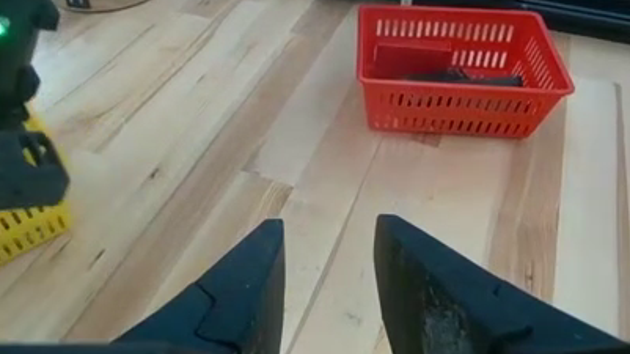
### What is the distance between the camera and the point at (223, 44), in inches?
about 19.6 inches

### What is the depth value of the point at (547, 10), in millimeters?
about 514 millimeters

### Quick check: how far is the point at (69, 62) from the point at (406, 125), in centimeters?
about 32.4 centimeters

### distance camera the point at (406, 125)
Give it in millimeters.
about 406 millimeters

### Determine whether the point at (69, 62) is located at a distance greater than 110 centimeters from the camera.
no

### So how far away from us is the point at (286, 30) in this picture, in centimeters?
about 51.7 centimeters

